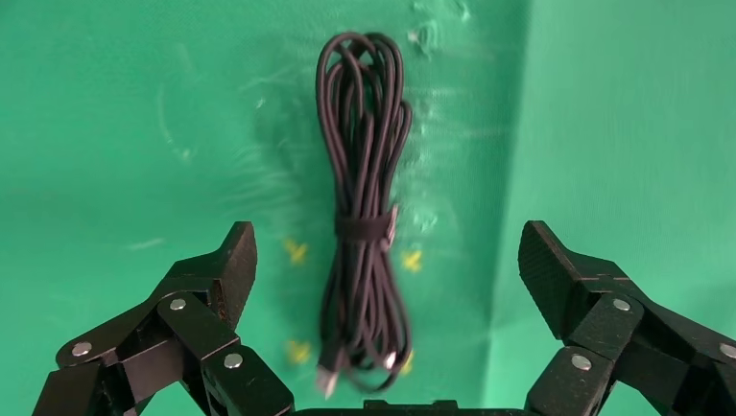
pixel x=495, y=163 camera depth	212 millimeters
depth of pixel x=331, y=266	222 millimeters
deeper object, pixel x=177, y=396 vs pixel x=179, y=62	Pixel x=177, y=396
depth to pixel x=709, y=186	214 millimeters
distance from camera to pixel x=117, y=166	212 millimeters
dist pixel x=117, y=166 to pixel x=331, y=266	122 millimeters
